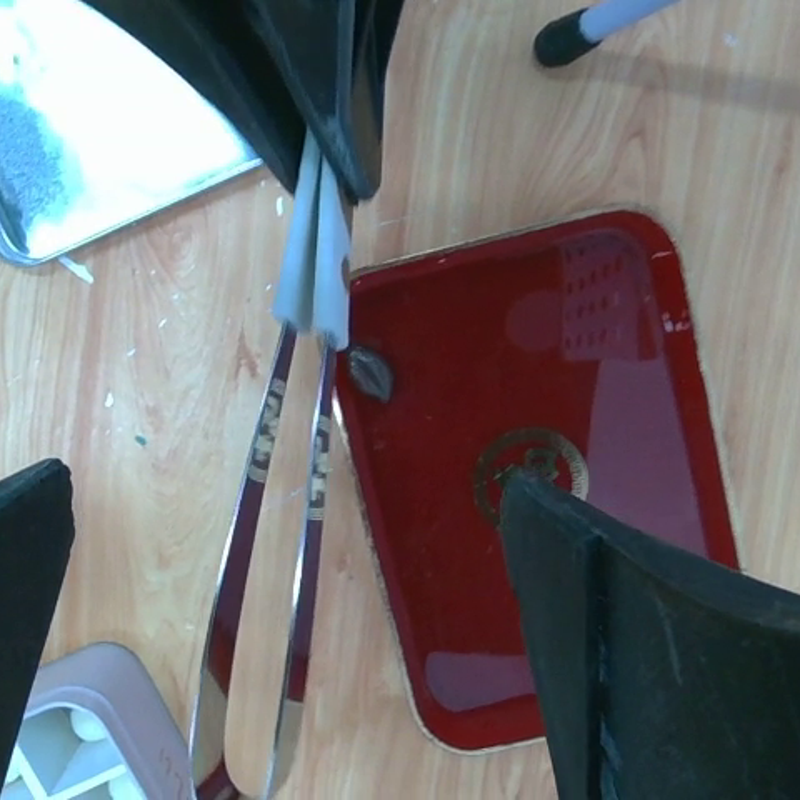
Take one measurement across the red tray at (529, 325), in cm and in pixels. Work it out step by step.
Real span ~ 16.9 cm
Opposite edges: (369, 522), (713, 442)
Apparent span = sqrt((713 - 369)**2 + (522 - 442)**2) = 353 px
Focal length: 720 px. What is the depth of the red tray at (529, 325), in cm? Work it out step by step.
Distance = focal length * real span / apparent span = 720 * 16.9 / 353 = 34.5 cm
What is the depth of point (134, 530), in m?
0.361
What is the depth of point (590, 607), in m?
0.098
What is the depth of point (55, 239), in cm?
34.4
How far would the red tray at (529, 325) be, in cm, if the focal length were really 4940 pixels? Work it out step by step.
Distance = focal length * real span / apparent span = 4940 * 16.9 / 353 = 236.5 cm
